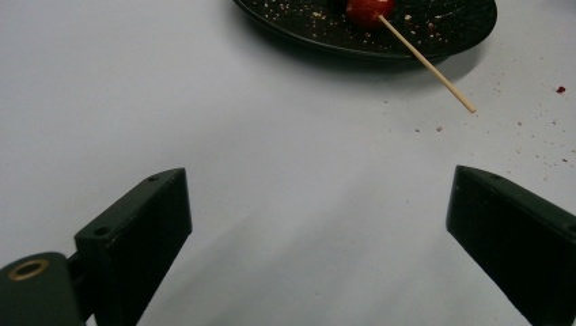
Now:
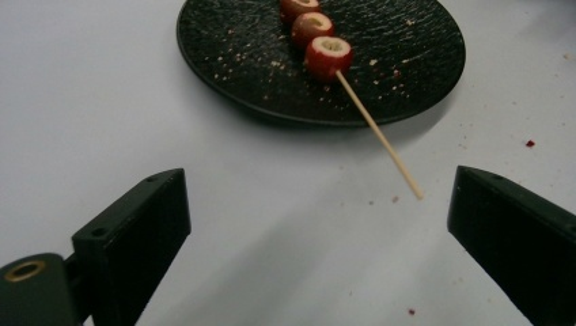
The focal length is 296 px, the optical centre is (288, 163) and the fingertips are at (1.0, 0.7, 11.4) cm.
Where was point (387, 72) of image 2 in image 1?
[422, 25]
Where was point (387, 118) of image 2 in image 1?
[430, 55]
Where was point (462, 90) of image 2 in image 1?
[492, 46]
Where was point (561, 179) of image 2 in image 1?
out of view
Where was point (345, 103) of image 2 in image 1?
[388, 45]
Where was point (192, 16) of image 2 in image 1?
out of view
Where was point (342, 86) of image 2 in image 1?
[387, 28]
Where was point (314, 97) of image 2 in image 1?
[357, 39]
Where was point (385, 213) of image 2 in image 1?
[430, 141]
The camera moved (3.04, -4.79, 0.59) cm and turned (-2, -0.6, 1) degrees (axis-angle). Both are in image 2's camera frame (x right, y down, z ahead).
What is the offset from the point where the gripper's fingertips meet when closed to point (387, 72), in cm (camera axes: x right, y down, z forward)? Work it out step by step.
In image 1: (422, 25)
Lens distortion: small
With the camera's turn undone = (422, 25) rotated by (2, 0.6, -1) degrees = (426, 9)
Disparity in y = 9 - 72 = -63 px
Pixels from centre = 9 - 163 = -154 px
Depth = (focal length * move down - pixels from centre * move ahead) / disparity = (296 * (-4.79) - (-154) * 0.59) / (-63) = (-1417.84 - (-90.86)) / (-63) = -1326.98 / (-63) = 21.1 cm
Right of the camera = (x - centre x) * depth / focal length = (387 - 288) * 21.1 / 296 = 7.1 cm
Down from the camera = (y - centre y) * depth / focal length = (72 - 163) * 21.1 / 296 = -6.5 cm
From the fingertips = (right, down, depth) - fingertips = (7.1, -6.5, 21.1) - (1.0, 0.7, 11.4) = (6.1, -7.2, 9.7) cm
Between the fingers? no
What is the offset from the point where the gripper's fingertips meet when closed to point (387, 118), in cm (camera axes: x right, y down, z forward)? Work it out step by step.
In image 1: (430, 55)
Lens distortion: small
With the camera's turn undone = (430, 55) rotated by (2, 0.6, -1) degrees = (434, 40)
Disparity in y = 40 - 118 = -78 px
Pixels from centre = 40 - 163 = -123 px
Depth = (focal length * move down - pixels from centre * move ahead) / disparity = (296 * (-4.79) - (-123) * 0.59) / (-78) = (-1417.84 - (-72.57)) / (-78) = -1345.27 / (-78) = 17.2 cm
Right of the camera = (x - centre x) * depth / focal length = (387 - 288) * 17.2 / 296 = 5.8 cm
Down from the camera = (y - centre y) * depth / focal length = (118 - 163) * 17.2 / 296 = -2.6 cm
From the fingertips = (right, down, depth) - fingertips = (5.8, -2.6, 17.2) - (1.0, 0.7, 11.4) = (4.8, -3.3, 5.8) cm
Between the fingers? no
